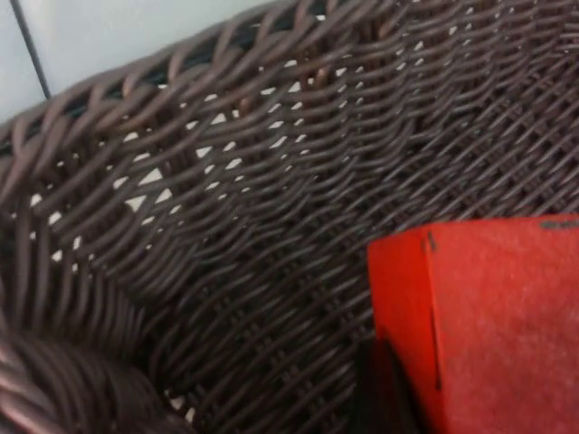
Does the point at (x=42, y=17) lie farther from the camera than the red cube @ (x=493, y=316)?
yes

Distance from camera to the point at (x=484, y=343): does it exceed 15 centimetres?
no

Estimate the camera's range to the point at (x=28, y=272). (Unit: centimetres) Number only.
11.1

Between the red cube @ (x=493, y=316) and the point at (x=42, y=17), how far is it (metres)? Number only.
0.186

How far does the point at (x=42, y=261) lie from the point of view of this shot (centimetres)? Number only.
11.6

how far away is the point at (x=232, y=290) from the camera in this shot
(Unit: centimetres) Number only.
16.5

